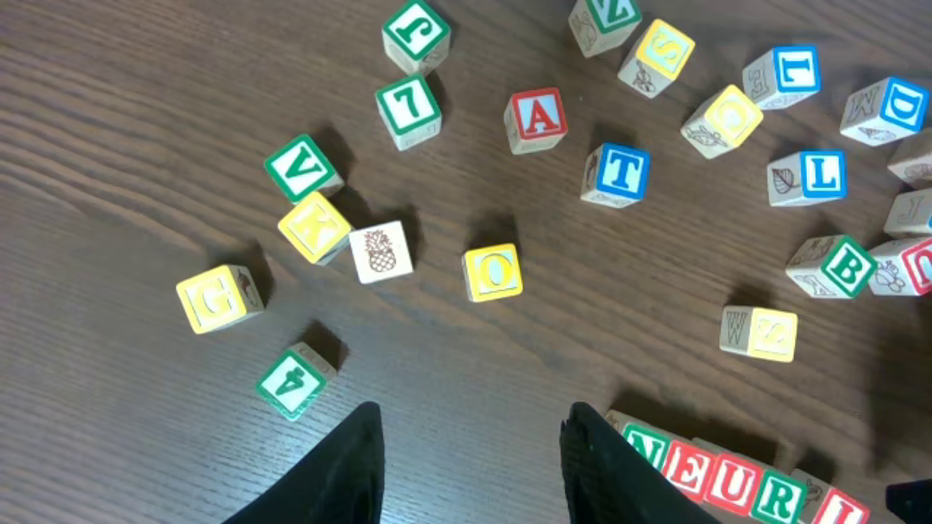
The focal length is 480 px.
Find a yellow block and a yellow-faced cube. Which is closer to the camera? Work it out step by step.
Yellow block: at (664, 50), depth ≈ 28.9 cm
Yellow-faced cube: at (219, 296), depth ≈ 25.8 cm
Compare the depths: 25.8 < 28.9
Closer to the camera: yellow-faced cube
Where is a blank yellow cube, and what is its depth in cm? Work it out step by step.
Location: (315, 227)
Edge pixels: (295, 208), (339, 251)
Size in the image = √((339 − 295)² + (251 − 208)²) = 62 px
Actual size ≈ 3.4 cm
Depth = focal length × actual size ÷ size in the image = 480 × 3.4 ÷ 62 = 26.3 cm
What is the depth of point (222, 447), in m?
0.283
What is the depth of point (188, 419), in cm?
28.2
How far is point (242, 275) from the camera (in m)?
0.275
